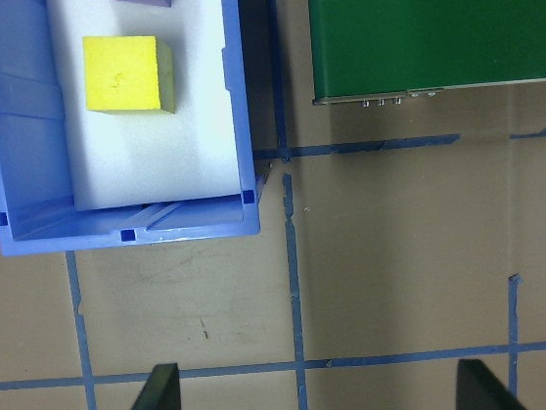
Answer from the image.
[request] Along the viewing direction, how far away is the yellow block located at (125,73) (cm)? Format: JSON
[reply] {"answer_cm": 37.9}
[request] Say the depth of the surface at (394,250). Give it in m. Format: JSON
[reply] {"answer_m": 0.485}
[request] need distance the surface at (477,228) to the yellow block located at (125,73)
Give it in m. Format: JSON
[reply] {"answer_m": 0.379}
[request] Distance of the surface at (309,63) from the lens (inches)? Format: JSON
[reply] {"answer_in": 18.1}
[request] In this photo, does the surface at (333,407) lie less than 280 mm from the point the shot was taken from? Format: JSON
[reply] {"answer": false}
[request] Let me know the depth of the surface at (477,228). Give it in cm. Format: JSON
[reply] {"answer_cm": 47.9}
